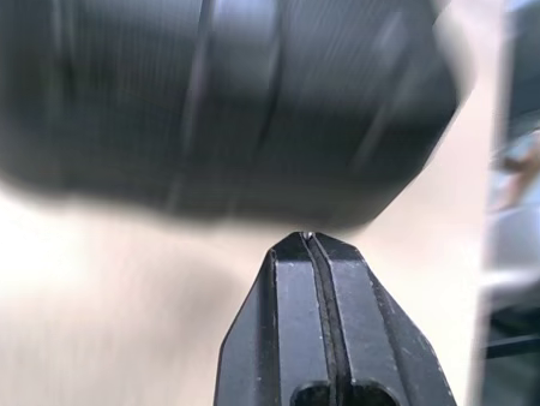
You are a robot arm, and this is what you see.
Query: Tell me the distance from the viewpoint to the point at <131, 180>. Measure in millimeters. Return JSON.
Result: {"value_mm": 121}
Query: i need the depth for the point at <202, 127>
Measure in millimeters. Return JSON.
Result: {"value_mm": 107}
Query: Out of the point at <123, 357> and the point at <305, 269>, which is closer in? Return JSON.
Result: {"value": "point at <305, 269>"}
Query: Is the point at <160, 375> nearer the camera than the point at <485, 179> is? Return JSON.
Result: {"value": true}
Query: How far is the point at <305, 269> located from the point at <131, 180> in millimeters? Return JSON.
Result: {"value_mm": 65}
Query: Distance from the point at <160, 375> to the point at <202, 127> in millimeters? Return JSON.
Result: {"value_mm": 57}
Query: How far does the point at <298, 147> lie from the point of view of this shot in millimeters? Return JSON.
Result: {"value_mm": 113}
